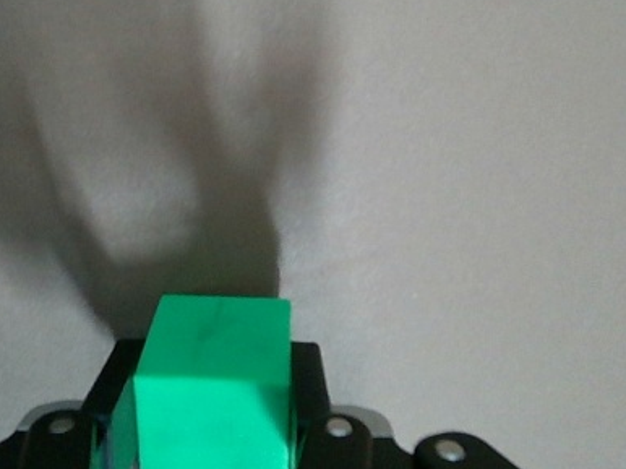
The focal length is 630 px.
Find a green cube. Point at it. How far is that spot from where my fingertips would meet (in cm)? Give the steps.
Where the fingertips would meet: at (215, 405), depth: about 16.4 cm
Green cube: at (211, 378), depth: about 13.2 cm
Ahead = object depth - fingertip depth = 13.2 - 16.4 = -3.2 cm
Right of the fingertips: about 0.1 cm
Down from the fingertips: about -1.8 cm
Total distance = sqrt(ahead^2 + right^2 + down^2) = sqrt((-3.2)^2 + 0.1^2 + (-1.8)^2) = 3.7 cm
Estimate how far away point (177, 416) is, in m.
0.133
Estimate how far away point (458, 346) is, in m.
0.192
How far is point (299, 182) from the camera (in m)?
0.162
